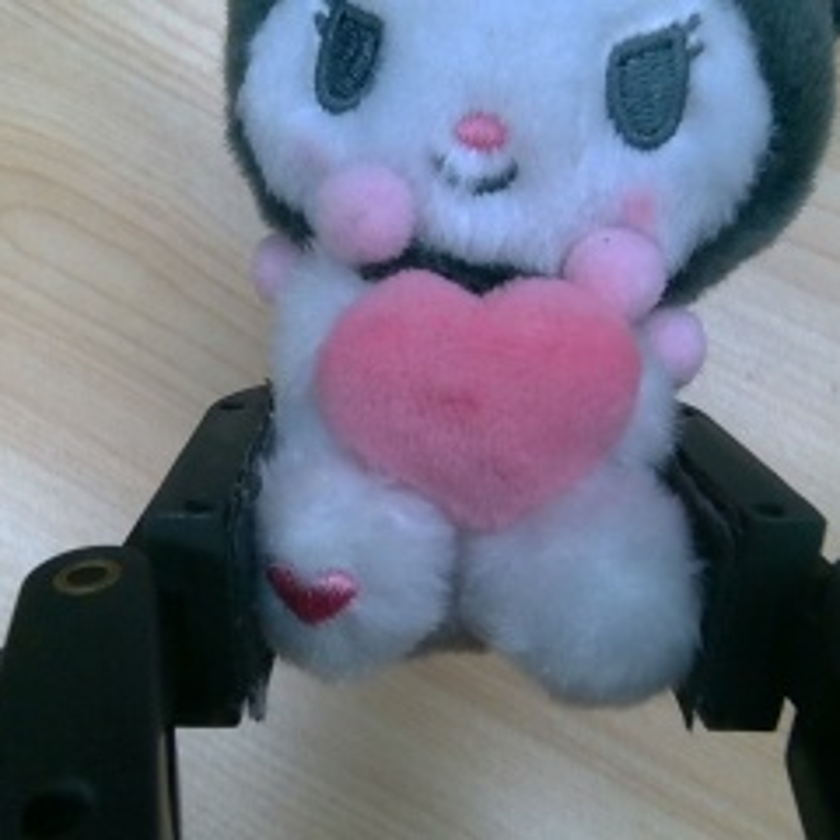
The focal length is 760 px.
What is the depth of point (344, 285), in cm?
7.0
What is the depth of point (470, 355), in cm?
6.1
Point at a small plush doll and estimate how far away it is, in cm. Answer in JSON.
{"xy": [526, 162], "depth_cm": 6.5}
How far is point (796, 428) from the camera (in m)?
0.179
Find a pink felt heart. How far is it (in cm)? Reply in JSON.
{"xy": [474, 386], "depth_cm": 6.1}
